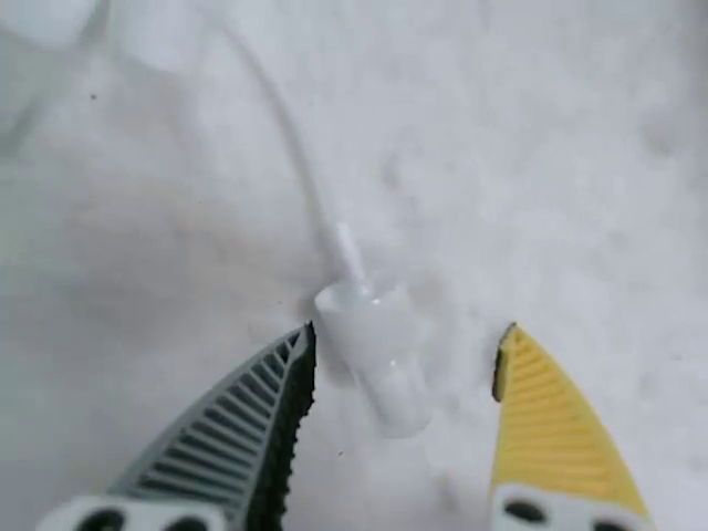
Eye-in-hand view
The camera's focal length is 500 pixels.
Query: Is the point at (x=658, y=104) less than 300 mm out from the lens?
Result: yes
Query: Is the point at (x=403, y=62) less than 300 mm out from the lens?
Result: yes
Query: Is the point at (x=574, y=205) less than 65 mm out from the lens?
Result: no
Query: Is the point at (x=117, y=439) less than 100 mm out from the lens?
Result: no
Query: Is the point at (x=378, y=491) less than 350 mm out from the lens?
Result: yes
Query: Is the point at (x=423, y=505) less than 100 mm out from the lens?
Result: no
